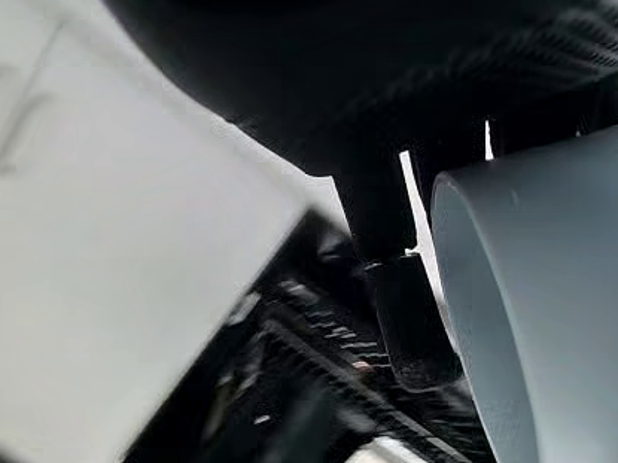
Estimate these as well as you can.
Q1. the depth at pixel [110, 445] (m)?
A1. 0.792 metres

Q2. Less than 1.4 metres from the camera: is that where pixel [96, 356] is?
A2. Yep

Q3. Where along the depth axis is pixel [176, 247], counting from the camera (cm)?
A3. 71.2 centimetres

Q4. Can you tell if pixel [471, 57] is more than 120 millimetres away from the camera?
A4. Nope

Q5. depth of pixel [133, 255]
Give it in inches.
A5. 27.7 inches

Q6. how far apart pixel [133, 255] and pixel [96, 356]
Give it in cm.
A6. 19.4 centimetres

